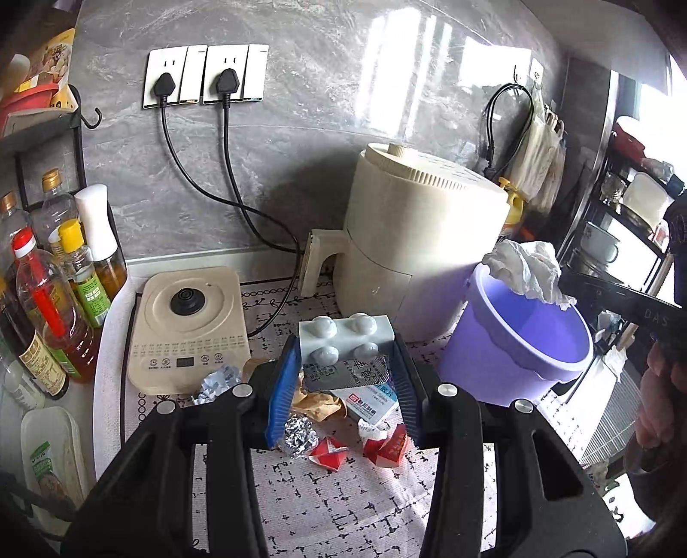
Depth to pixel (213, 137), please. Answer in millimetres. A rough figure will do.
308 mm
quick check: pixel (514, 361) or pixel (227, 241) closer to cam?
pixel (514, 361)
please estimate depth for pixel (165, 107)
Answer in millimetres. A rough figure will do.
240 mm
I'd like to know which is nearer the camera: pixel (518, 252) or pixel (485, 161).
pixel (518, 252)
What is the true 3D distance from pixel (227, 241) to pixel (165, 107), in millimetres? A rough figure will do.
250 mm
